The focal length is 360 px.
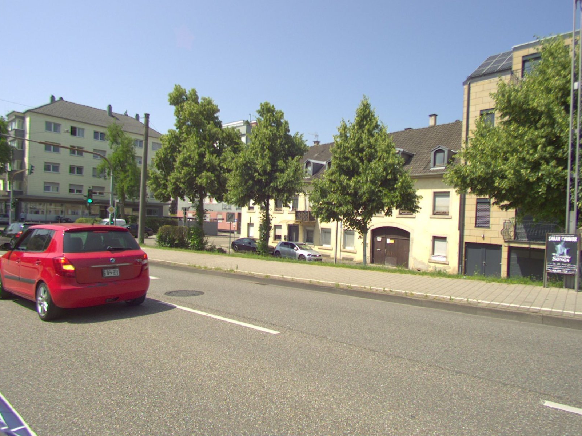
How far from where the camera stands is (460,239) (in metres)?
23.3

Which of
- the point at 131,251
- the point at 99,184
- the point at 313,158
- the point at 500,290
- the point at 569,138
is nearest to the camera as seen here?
the point at 131,251

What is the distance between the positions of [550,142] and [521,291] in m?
5.28

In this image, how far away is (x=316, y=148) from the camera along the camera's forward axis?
131ft

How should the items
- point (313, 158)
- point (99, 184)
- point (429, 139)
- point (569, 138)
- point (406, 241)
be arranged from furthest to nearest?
point (99, 184), point (313, 158), point (429, 139), point (406, 241), point (569, 138)

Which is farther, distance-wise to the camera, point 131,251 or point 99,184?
point 99,184

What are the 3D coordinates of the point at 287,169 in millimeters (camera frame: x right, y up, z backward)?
(-239, 2825, -21697)

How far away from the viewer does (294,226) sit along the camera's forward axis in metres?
33.4

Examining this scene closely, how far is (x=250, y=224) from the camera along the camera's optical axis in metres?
38.1

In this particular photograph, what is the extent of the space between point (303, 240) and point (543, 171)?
76.5ft

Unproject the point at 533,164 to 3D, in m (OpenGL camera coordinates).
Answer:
(6.92, 1.51, -10.70)

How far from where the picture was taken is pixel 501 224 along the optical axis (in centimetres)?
2187

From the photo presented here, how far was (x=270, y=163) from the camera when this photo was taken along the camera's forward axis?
20207 millimetres

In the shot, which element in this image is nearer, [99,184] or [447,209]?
[447,209]

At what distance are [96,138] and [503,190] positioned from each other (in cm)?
6292

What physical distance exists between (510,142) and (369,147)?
575 centimetres

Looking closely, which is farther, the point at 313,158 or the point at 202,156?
the point at 313,158

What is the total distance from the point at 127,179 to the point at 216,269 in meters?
42.7

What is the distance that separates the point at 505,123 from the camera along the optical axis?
1154 cm

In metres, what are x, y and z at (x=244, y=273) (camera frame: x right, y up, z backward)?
(-1.43, -1.66, -11.13)

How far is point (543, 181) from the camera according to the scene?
10581mm

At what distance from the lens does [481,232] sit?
22665 mm

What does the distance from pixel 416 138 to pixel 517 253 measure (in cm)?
1266
